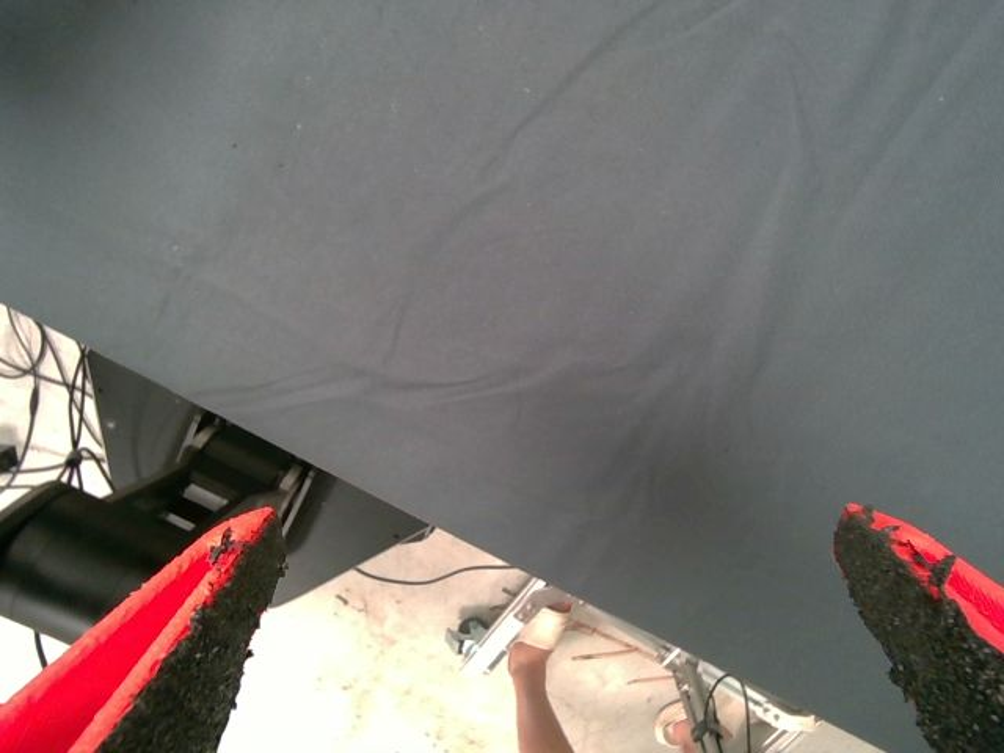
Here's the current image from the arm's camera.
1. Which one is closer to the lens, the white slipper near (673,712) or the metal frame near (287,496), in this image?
metal frame
